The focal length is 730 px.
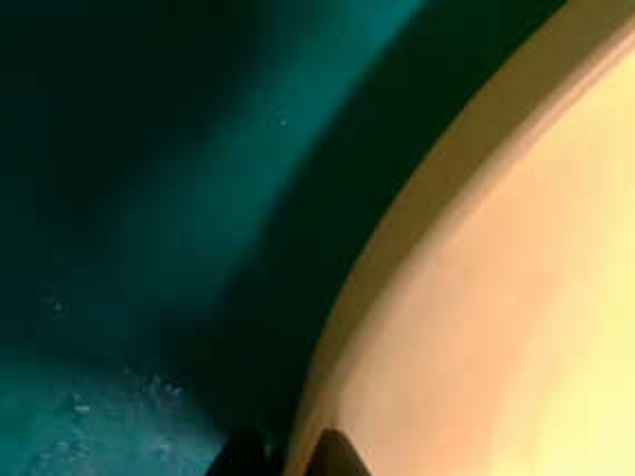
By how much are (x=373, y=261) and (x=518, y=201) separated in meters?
0.02

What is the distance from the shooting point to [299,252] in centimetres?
8.1

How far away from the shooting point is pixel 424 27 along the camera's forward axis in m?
0.07

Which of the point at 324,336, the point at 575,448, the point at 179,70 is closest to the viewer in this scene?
the point at 179,70

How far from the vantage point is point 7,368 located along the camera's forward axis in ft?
0.27

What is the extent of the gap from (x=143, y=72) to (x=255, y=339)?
36mm

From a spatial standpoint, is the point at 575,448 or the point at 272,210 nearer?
the point at 272,210

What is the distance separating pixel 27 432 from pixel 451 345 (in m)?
0.05

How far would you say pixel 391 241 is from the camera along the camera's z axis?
83mm

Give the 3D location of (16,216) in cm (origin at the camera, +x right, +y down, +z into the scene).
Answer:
(-3.0, -0.2, 7.1)

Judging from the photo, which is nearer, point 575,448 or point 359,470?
point 359,470

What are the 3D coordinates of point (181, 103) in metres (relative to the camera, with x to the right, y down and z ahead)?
(-0.013, -0.013, 0.068)

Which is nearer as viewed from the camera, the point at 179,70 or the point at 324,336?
the point at 179,70

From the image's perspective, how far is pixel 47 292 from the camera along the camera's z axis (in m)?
0.08

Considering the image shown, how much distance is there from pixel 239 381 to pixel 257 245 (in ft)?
0.07

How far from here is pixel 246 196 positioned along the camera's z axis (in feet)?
0.25

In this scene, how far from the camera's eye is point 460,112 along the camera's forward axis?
0.249ft

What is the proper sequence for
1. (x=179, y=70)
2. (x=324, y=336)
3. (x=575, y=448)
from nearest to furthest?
(x=179, y=70), (x=324, y=336), (x=575, y=448)

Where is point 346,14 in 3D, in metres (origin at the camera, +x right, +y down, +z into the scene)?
(0.003, -0.021, 0.066)

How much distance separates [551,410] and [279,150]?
5.9 centimetres

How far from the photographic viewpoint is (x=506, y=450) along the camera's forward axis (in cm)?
10.7

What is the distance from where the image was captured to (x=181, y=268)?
3.13 inches

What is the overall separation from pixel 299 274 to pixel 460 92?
27 mm
